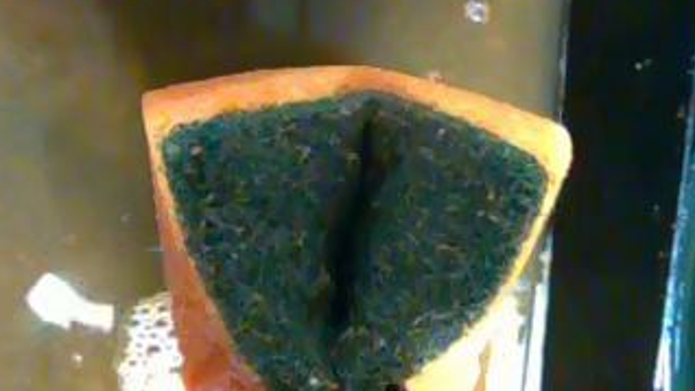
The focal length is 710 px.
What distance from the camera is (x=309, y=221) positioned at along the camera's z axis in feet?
0.268

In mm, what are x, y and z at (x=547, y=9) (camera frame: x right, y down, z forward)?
(45, -42, 159)

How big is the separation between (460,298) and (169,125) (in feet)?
0.127

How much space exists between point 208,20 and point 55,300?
0.068 m

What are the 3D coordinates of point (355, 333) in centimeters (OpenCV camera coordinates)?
(0.1, 1.6, 8.3)

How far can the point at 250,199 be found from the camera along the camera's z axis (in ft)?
0.262

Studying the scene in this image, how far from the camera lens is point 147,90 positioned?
0.143 m

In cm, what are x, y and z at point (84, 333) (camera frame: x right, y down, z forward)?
(-5.7, 3.0, 15.4)

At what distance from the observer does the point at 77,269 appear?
15.0cm

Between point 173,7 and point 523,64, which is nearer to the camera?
point 173,7

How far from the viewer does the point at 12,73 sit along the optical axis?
0.136 m

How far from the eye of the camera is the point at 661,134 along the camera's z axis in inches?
5.49

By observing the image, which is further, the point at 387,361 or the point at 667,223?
the point at 667,223

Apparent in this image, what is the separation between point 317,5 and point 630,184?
7.5 centimetres

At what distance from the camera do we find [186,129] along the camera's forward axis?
0.079 metres

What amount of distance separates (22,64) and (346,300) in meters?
0.090

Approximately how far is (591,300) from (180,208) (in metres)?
0.115

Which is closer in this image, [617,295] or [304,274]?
[304,274]

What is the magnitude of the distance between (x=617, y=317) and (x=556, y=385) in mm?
30

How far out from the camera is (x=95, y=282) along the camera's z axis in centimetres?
15.2

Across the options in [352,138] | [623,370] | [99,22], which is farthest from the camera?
[623,370]

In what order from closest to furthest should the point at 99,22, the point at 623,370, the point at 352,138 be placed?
the point at 352,138, the point at 99,22, the point at 623,370

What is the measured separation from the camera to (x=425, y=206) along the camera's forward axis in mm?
82
